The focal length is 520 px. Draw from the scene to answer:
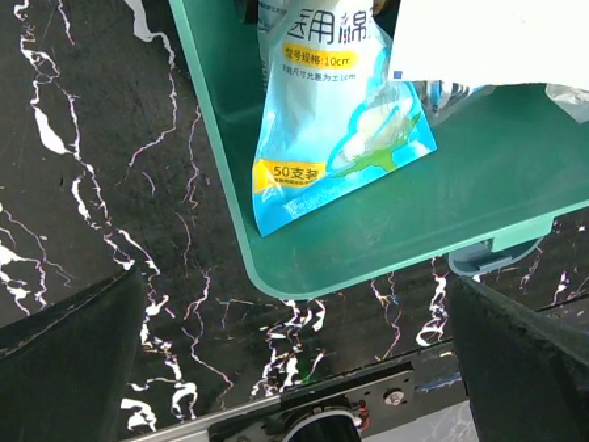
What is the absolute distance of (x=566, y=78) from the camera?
188 millimetres

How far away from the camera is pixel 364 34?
0.537ft

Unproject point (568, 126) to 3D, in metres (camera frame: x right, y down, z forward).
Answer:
(0.130, -0.045, 0.241)

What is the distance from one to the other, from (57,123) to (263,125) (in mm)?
124

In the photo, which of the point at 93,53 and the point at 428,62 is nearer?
the point at 428,62

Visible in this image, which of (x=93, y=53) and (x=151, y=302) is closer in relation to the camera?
(x=93, y=53)

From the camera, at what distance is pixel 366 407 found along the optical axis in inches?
20.02

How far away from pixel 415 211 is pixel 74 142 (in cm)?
17.1

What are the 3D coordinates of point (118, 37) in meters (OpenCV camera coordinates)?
(-0.080, -0.084, 0.235)

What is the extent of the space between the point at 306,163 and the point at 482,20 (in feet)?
0.265

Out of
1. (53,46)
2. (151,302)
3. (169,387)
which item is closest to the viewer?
(53,46)

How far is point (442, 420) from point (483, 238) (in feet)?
1.482

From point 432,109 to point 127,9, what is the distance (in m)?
0.146

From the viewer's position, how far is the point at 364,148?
20.4 centimetres

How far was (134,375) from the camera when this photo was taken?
0.382 m

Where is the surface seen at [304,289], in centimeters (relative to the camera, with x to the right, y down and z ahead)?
(0.4, 2.5, 19.3)

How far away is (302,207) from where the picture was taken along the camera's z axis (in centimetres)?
21.0

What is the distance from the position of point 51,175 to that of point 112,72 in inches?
2.56

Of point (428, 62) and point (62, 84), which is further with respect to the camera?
point (62, 84)

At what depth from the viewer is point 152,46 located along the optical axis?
0.791 ft

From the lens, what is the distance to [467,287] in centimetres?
13.4

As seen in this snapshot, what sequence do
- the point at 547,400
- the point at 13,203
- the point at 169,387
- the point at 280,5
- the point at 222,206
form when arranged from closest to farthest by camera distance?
the point at 547,400, the point at 280,5, the point at 13,203, the point at 222,206, the point at 169,387

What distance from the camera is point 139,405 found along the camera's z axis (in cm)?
40.7
